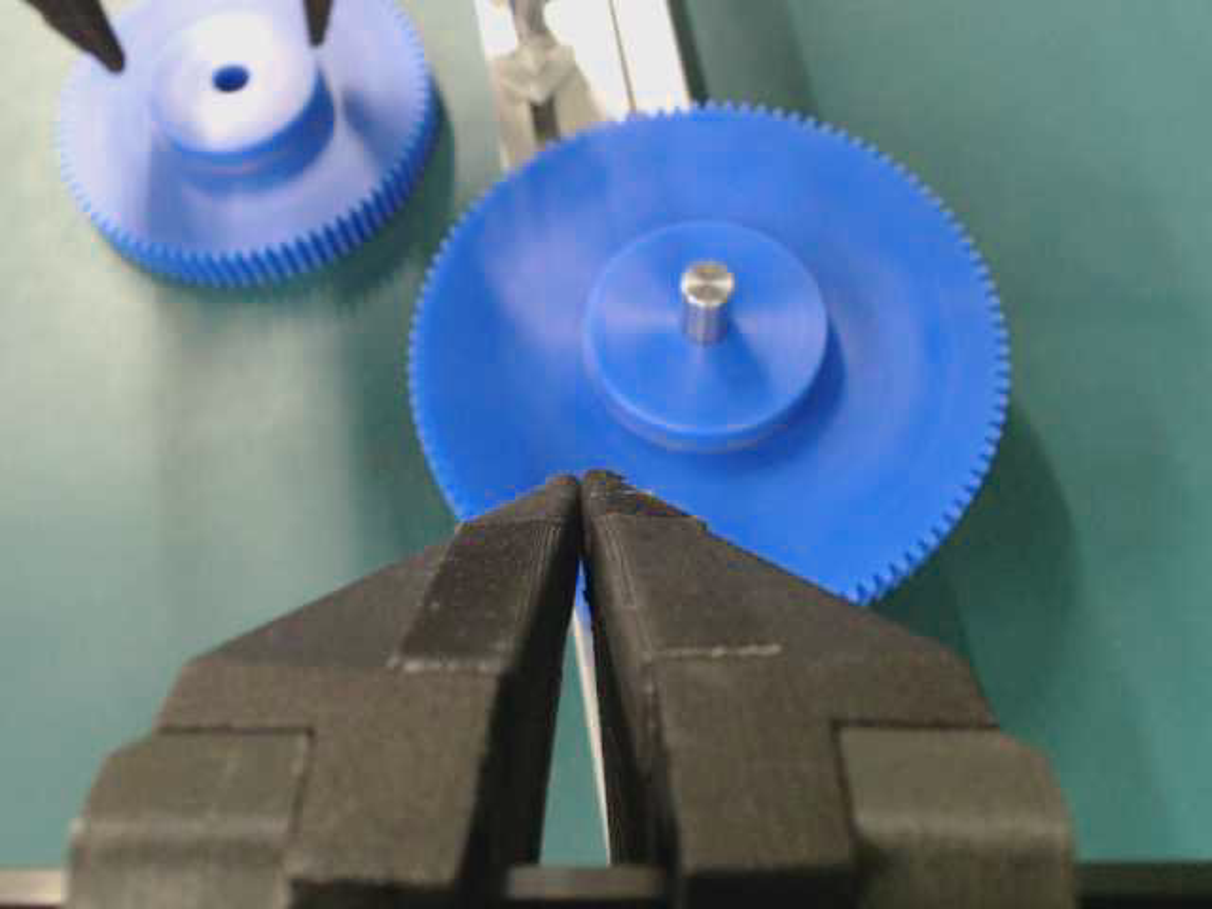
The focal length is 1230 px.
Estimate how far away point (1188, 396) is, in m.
0.36
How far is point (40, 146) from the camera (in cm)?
41.7
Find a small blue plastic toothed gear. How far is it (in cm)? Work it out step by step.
Pixel: (247, 152)
Edges: (59, 142), (432, 142)
Apparent size = 432 - 59 = 373 px
Physical size ≈ 12.1 cm
Depth = focal length · physical size / apparent size = 1230 · 12.1 / 373 = 39.9 cm
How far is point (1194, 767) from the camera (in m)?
0.32
